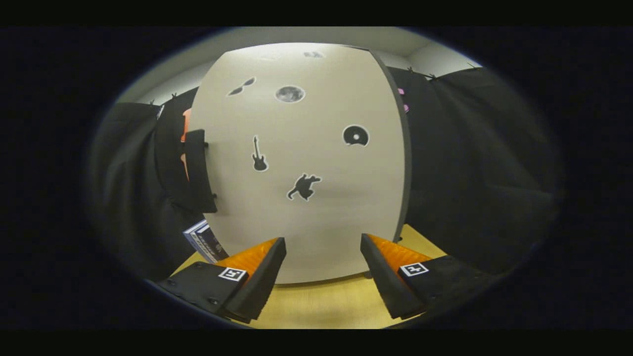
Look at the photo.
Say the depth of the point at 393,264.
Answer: 8.7cm
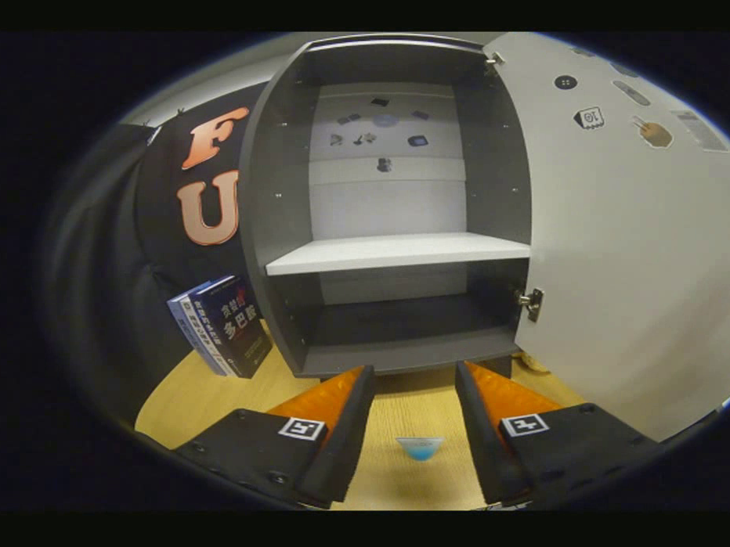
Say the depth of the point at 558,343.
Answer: 26.7cm
